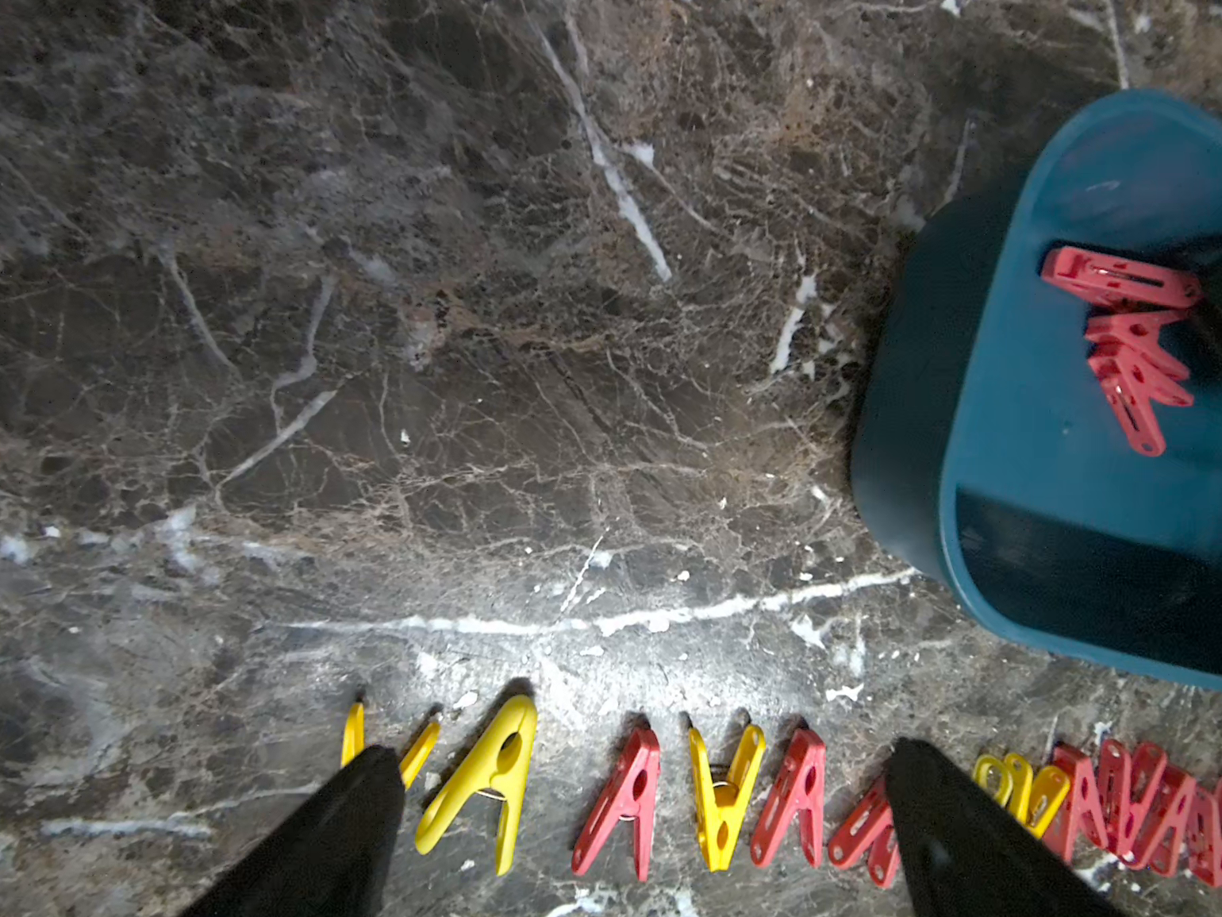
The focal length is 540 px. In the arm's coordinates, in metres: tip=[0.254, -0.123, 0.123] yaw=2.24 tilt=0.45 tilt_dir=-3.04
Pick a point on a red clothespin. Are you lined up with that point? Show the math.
Red clothespin: pixel (628, 802)
Spot straight below the gripper: (564, 578)
Error right in the image ~ 0.022 m
Error up in the image ~ -0.081 m
Image right, in the arm's axes = (cos(yaw), sin(yaw)) = (cos(2.24), sin(2.24)) = (-0.620, 0.784)
Image up, in the arm's axes = (-sin(yaw), cos(yaw)) = (-0.784, -0.620)
Move = error right * image right + error up * image up = 0.022 * (-0.620, 0.784) + (-0.081) * (-0.784, -0.620) = (0.050, 0.067) m
Target = tip + move = (0.254, -0.123) + (0.050, 0.067) = (0.304, -0.056) m
Distance to move = sqrt(0.050**2 + 0.067**2) = 0.084 m
Lined up (within 0.02 m)? 0.084 >= 0.02, so no
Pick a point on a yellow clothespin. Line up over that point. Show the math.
Yellow clothespin: pixel (495, 765)
Spot straight below the gripper: (564, 578)
Error right in the image ~ -0.027 m
Error up in the image ~ -0.058 m
Image right, in the arm's axes = (cos(yaw), sin(yaw)) = (cos(2.24), sin(2.24)) = (-0.620, 0.784)
Image up, in the arm's axes = (-sin(yaw), cos(yaw)) = (-0.784, -0.620)
Move = error right * image right + error up * image up = -0.027 * (-0.620, 0.784) + (-0.058) * (-0.784, -0.620) = (0.062, 0.015) m
Target = tip + move = (0.254, -0.123) + (0.062, 0.015) = (0.316, -0.108) m
Distance to move = sqrt(0.062**2 + 0.015**2) = 0.064 m
Lined up to begin with (within 0.02 m)? 0.064 >= 0.02, so no
